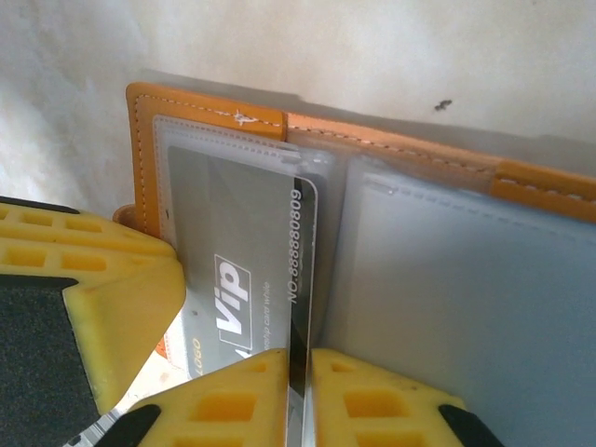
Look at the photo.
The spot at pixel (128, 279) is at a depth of 8.8 centimetres.
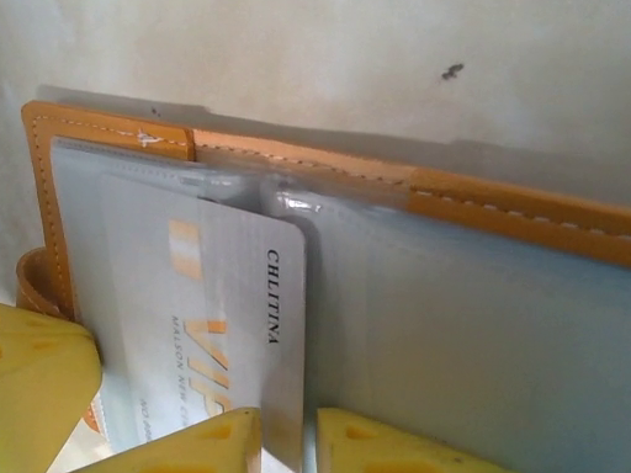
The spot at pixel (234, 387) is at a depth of 9.4 centimetres.
